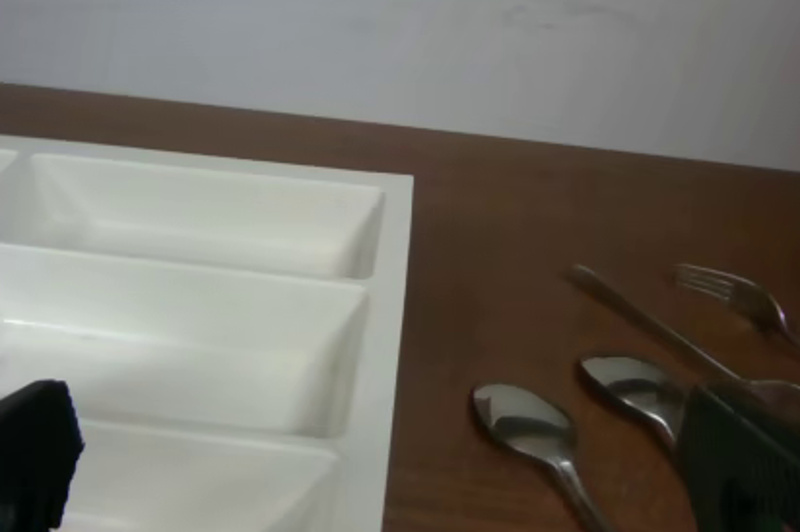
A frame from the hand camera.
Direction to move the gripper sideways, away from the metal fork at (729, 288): left.
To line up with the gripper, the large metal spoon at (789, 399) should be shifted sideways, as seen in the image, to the left.
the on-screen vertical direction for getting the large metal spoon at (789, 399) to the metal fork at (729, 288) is up
